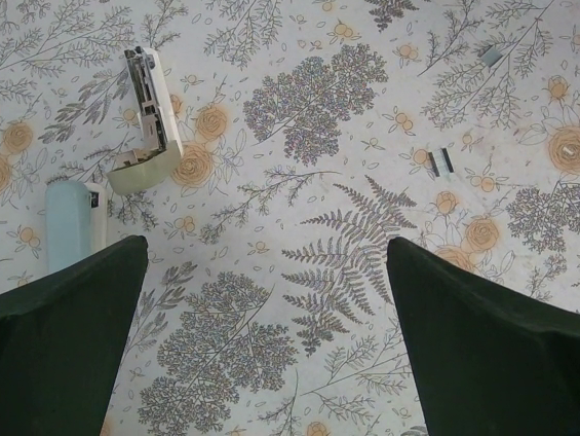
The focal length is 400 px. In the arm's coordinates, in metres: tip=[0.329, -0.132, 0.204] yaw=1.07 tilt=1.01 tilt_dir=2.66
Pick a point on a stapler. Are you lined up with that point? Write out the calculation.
Stapler: pixel (77, 205)
Spot straight below the gripper: (276, 247)
Gap right in the picture ≈ -0.149 m
Gap up in the picture ≈ 0.031 m
Picture right, in the arm's axes = (cos(yaw), sin(yaw)) = (cos(1.07), sin(1.07)) = (0.480, 0.877)
Picture up, in the arm's axes = (-sin(yaw), cos(yaw)) = (-0.877, 0.480)
Move = gap right * picture right + gap up * picture up = -0.149 * (0.480, 0.877) + 0.031 * (-0.877, 0.480) = (-0.099, -0.116) m
New position = tip + move = (0.329, -0.132) + (-0.099, -0.116) = (0.230, -0.248) m
Distance to move = sqrt((-0.099)^2 + (-0.116)^2) = 0.153 m
Lined up (within 0.02 m)? 0.153 >= 0.02, so no
